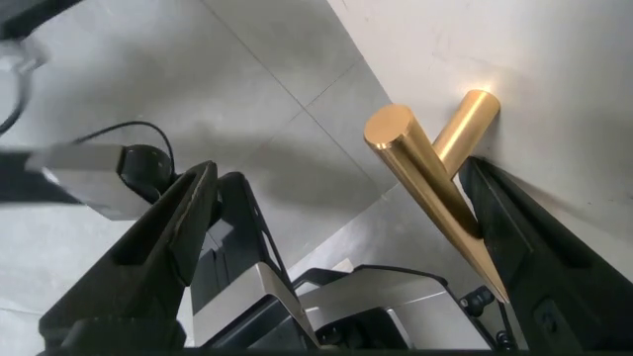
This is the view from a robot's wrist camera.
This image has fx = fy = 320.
Depth reading at the point at column 134, row 114 in cm? Round it.
Answer: 57
Are the camera and the point at column 109, row 100 separated by more than 40 centimeters?
Answer: Yep.
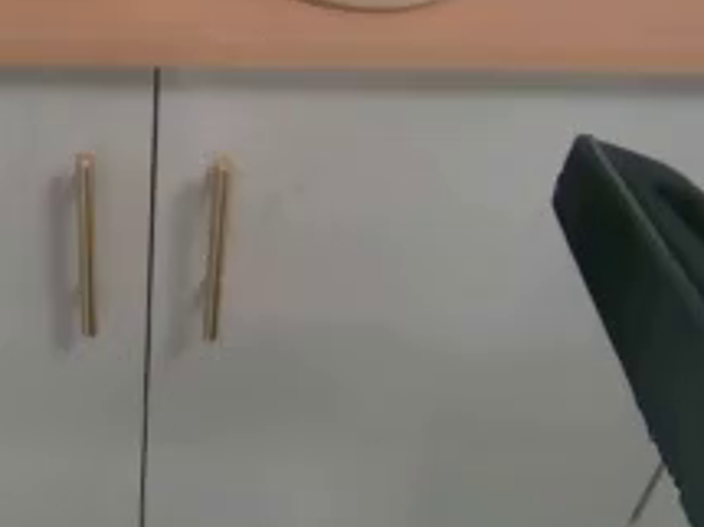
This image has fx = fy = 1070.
Depth reading at the point at column 309, row 400 in cm? Round it.
Answer: 77
Are the camera and the point at column 545, row 499 separated by more than 50 centimeters?
Answer: Yep.
